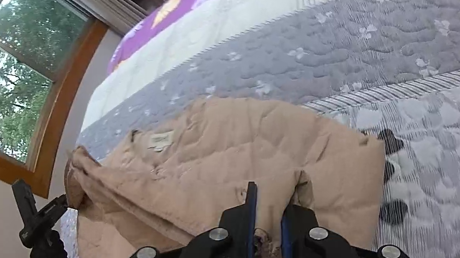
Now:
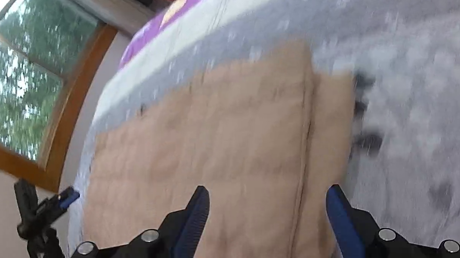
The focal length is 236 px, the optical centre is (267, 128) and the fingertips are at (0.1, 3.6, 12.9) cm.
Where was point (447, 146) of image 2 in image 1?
out of view
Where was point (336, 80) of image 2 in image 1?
[363, 135]
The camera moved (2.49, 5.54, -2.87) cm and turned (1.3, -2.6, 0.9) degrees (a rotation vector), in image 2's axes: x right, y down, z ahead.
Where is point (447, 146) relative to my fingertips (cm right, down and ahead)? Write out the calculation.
Match in image 1: out of view, so can't triangulate
Depth ~ 14.2 cm
Right of the camera ~ 13.8 cm
Down from the camera ~ 1.4 cm
From the fingertips = (right, down, depth) - fingertips = (13.8, 1.4, 14.2) - (0.1, 3.6, 12.9) = (13.7, -2.2, 1.3) cm
If I closed now, would that point be between the fingertips? no
